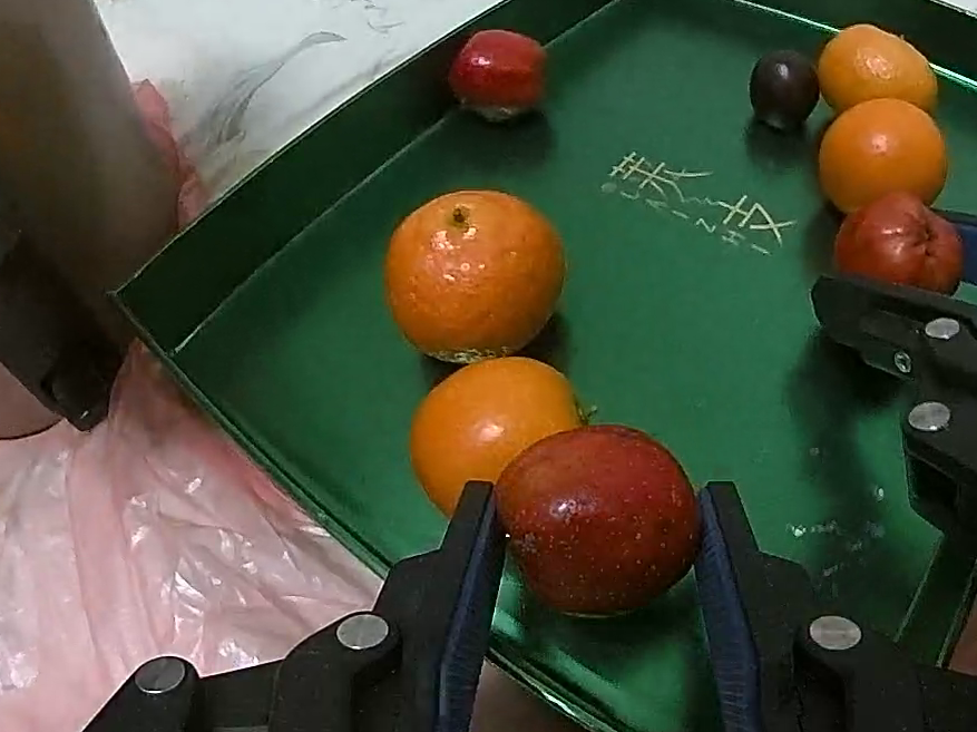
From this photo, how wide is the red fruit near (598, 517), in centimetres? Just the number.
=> 3.0
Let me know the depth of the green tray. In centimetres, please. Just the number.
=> 20.6
